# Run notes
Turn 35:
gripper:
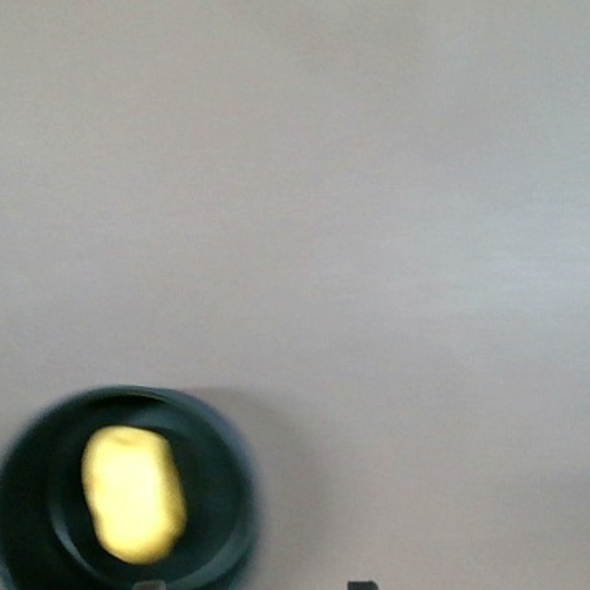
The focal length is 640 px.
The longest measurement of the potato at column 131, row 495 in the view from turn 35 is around 98 mm.
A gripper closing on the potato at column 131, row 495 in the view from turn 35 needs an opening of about 63 mm.
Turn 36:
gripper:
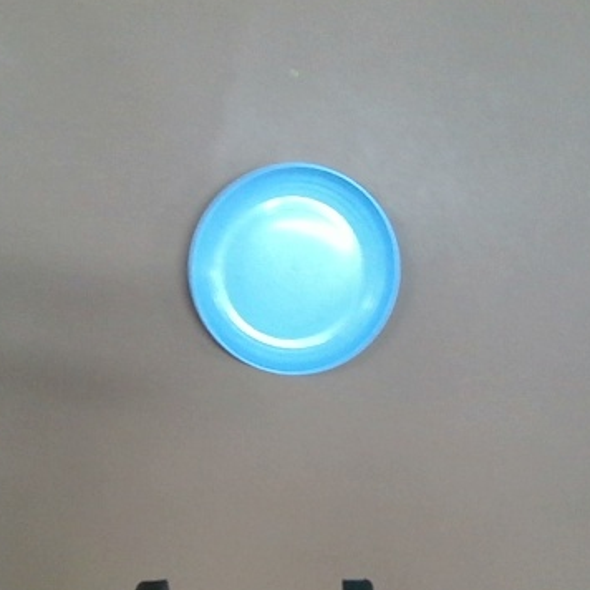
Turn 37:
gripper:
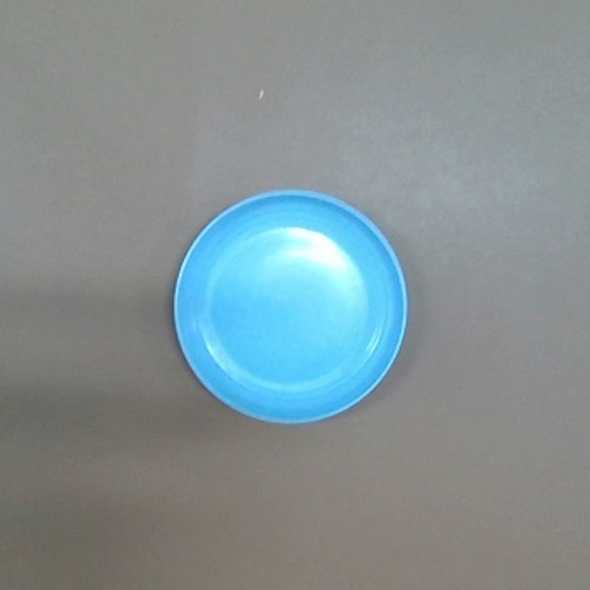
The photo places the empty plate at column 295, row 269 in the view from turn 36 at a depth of 618 mm.
